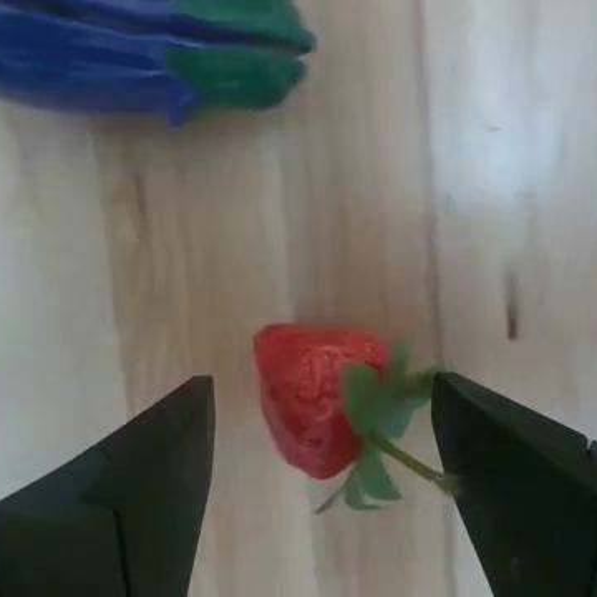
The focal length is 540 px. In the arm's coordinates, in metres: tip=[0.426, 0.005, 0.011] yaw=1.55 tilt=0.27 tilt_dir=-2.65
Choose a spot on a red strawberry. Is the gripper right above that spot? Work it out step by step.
Red strawberry: pixel (320, 398)
Going straight down, the gripper lands at: (327, 392)
Gap right in the image ~ -0.001 m
Gap up in the image ~ 0.001 m
Image right, in the arm's axes = (cos(yaw), sin(yaw)) = (cos(1.55), sin(1.55)) = (0.021, 1.000)
Image up, in the arm's axes = (-sin(yaw), cos(yaw)) = (-1.000, 0.021)
Move = gap right * image right + gap up * image up = -0.001 * (0.021, 1.000) + 0.001 * (-1.000, 0.021) = (-0.001, -0.001) m
Target = tip + move = (0.426, 0.005) + (-0.001, -0.001) = (0.425, 0.004) m
Distance to move = sqrt((-0.001)**2 + (-0.001)**2) = 0.001 m
Lined up (within 0.02 m)? 0.001 < 0.02, so yes
